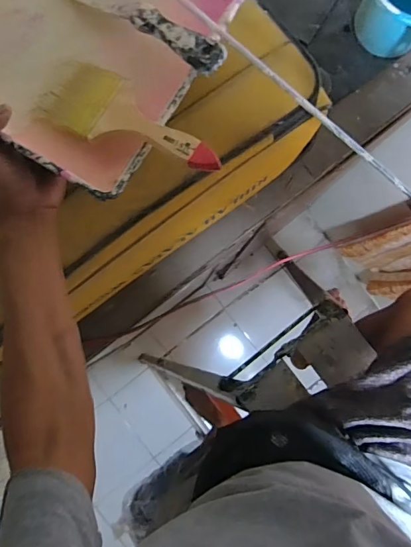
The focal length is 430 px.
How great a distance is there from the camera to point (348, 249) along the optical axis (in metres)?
2.008

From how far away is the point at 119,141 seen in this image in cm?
41.9

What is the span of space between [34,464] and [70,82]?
0.341 meters

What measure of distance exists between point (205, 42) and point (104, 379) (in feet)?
7.681

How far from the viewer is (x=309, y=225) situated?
2527 mm

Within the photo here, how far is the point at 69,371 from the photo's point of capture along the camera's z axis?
1.286 ft

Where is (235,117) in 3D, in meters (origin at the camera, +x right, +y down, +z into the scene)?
(0.034, -0.175, 0.487)

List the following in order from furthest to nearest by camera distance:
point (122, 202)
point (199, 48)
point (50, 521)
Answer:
point (122, 202), point (199, 48), point (50, 521)

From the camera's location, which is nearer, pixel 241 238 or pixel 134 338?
pixel 241 238

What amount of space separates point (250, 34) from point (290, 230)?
2.144 meters

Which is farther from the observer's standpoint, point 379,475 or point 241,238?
point 241,238

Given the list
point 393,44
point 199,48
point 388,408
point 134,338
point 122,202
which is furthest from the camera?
point 134,338

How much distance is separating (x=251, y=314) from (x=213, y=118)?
2.218 meters

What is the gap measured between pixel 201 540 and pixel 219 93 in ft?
1.418

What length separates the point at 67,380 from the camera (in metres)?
0.387

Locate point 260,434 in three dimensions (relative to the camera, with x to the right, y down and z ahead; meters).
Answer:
(0.069, 0.203, 0.546)

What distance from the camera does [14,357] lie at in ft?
1.224

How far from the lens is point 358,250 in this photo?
1951 mm

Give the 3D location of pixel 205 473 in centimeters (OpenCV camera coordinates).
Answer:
(0.0, 26.4, 57.2)

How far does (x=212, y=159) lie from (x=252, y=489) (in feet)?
1.025

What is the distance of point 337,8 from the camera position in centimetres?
77.8

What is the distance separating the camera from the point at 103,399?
2504 millimetres

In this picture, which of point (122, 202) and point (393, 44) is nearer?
point (122, 202)
